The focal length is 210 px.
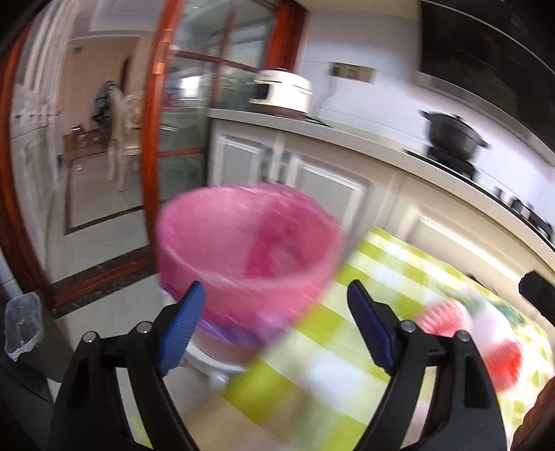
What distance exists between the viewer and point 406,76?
2.346 ft

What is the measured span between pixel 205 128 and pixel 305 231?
941 millimetres

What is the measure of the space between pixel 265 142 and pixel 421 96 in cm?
81.8

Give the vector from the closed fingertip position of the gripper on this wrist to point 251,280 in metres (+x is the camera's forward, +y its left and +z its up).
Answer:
(0.055, 0.022, -0.011)

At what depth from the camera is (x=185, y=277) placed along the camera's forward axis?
0.601 feet

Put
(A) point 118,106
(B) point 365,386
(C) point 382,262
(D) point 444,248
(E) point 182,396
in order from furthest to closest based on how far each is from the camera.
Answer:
1. (A) point 118,106
2. (E) point 182,396
3. (D) point 444,248
4. (C) point 382,262
5. (B) point 365,386

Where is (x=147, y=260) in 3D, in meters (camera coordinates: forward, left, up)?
(1.052, 0.736, -0.180)

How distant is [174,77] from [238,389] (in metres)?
1.06

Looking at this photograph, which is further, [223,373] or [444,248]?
[444,248]

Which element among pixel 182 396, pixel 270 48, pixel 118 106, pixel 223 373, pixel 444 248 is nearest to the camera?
pixel 223 373

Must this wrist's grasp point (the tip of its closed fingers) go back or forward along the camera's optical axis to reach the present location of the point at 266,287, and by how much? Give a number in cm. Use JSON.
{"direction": "forward", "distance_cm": 5.3}

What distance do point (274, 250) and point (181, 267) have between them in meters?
0.24

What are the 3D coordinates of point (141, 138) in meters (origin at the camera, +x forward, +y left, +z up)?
(0.729, 0.582, 0.388)

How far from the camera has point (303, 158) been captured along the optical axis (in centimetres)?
62.7

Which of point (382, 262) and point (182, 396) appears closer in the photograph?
point (382, 262)

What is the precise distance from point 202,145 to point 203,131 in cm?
7.6

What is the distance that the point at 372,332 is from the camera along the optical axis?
8.0cm

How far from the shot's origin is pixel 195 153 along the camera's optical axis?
3.336 feet

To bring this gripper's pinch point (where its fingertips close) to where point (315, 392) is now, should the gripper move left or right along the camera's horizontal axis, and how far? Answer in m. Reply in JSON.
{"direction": "right", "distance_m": 0.038}

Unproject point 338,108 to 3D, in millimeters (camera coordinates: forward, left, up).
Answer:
(1010, -338, 656)

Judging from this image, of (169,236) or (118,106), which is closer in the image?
(169,236)

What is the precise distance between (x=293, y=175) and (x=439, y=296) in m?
0.54

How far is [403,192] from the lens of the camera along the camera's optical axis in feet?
1.55

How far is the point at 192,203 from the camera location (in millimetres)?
315

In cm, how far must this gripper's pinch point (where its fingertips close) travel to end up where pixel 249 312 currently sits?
8.6

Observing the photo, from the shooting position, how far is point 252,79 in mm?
1042

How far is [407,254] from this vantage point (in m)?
0.42
